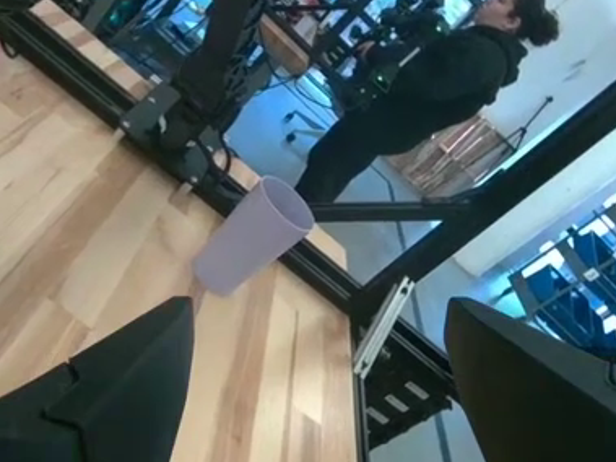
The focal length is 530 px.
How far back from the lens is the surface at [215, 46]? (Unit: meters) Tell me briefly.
The surface at [215, 46] appears at a camera distance of 0.554m.

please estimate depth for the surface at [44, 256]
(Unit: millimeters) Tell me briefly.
The camera sees the surface at [44, 256] at a depth of 446mm.

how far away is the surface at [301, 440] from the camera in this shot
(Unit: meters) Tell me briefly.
Looking through the camera, the surface at [301, 440] is about 0.536m away.

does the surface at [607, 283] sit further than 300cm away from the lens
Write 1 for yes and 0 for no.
1

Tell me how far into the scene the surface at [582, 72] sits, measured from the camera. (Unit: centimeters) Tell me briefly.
The camera sees the surface at [582, 72] at a depth of 444.2cm.

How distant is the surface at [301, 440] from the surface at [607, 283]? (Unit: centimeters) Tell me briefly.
The real-world distance between the surface at [607, 283] and the surface at [301, 440] is approximately 466.7cm.

